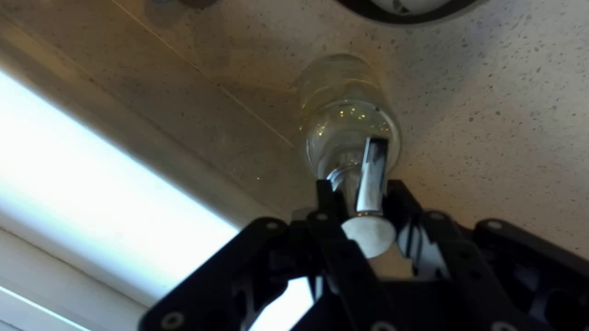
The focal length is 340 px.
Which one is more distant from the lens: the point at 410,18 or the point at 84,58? The more distant is the point at 410,18.
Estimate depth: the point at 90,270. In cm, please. Maybe 22.8cm.
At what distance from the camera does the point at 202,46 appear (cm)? 31.2cm or so.
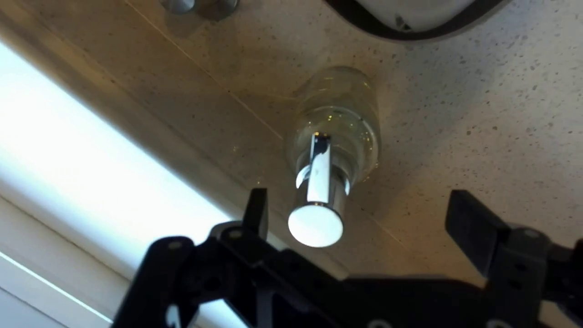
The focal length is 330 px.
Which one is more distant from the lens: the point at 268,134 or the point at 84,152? The more distant is the point at 268,134.
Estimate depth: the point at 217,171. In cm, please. Maybe 25.6cm.
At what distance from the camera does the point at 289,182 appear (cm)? 31.9cm or so.
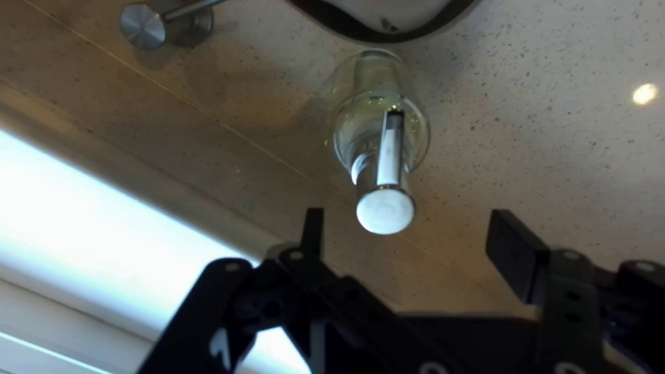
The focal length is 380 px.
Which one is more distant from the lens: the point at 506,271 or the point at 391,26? The more distant is the point at 391,26.
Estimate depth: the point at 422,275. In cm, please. Maybe 40.1cm.
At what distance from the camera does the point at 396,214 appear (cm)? 17.9cm or so.
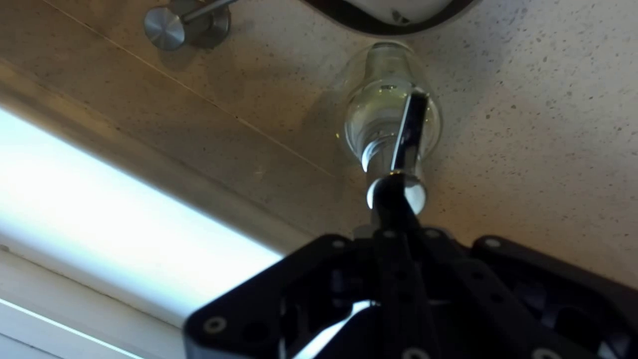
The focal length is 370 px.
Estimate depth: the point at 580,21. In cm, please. Maybe 29.3cm.
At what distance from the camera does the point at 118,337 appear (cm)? 25.1cm or so.
